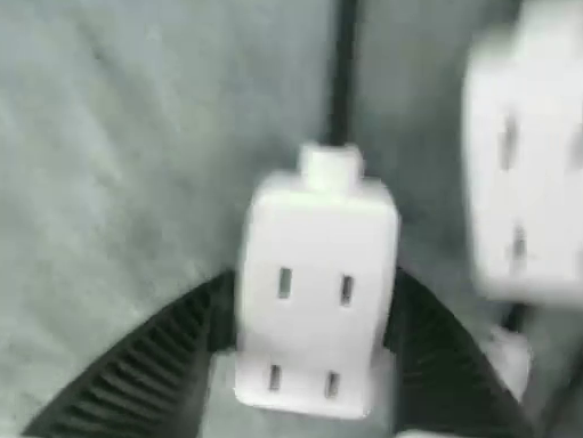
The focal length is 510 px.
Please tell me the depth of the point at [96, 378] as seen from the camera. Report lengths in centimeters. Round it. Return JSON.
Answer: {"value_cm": 9}
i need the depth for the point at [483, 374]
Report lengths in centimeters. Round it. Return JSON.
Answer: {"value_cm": 9}
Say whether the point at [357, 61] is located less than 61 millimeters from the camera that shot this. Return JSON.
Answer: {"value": false}
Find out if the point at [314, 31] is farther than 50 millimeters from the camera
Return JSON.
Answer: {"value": true}
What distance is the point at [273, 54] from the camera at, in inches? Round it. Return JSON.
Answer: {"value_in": 4}
